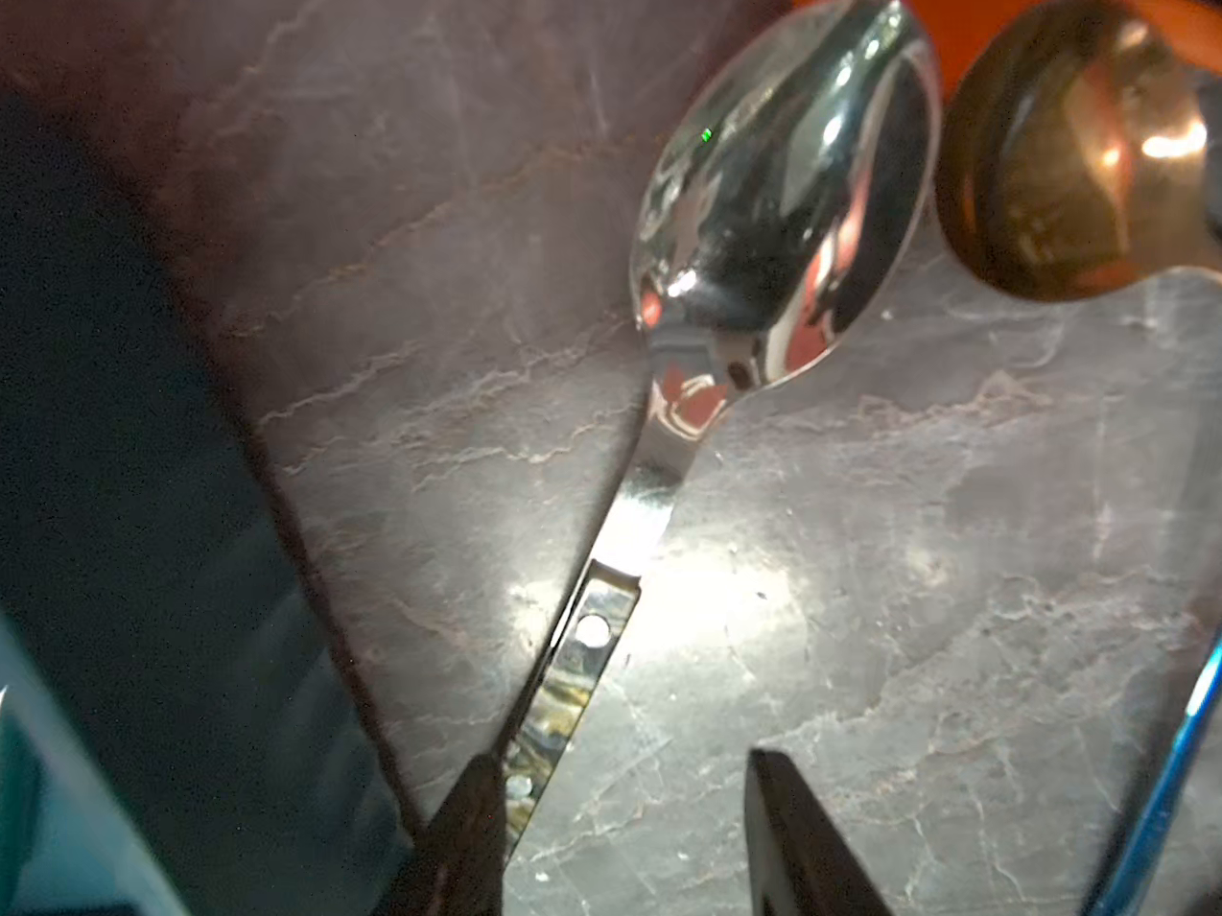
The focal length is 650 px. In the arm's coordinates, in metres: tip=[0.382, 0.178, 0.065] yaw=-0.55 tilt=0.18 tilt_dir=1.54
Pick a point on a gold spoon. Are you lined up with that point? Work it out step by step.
Gold spoon: at (1069, 153)
Where the gripper would land: (648, 598)
Gap right in the picture: about 0.063 m
Gap up in the picture: about 0.084 m
Picture right, in the arm's axes = (cos(yaw), sin(yaw)) = (cos(-0.55), sin(-0.55)) = (0.853, -0.523)
Picture up, in the arm's axes = (-sin(yaw), cos(yaw)) = (0.523, 0.853)
Move = gap right * picture right + gap up * picture up = 0.063 * (0.853, -0.523) + 0.084 * (0.523, 0.853) = (0.098, 0.039) m
Target = tip + move = (0.382, 0.178) + (0.098, 0.039) = (0.480, 0.217) m
Distance to move = sqrt(0.098^2 + 0.039^2) = 0.105 m
Lined up (within 0.02 m)? 0.105 >= 0.02, so no
